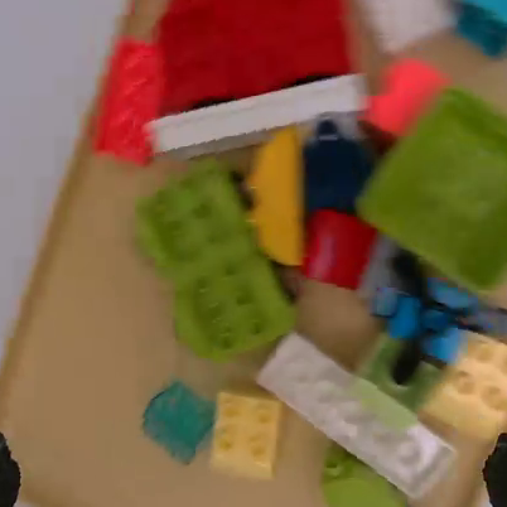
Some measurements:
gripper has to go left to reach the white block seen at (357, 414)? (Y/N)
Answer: N
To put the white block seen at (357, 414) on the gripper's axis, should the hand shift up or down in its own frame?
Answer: down
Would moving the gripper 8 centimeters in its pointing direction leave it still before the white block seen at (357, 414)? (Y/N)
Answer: Y
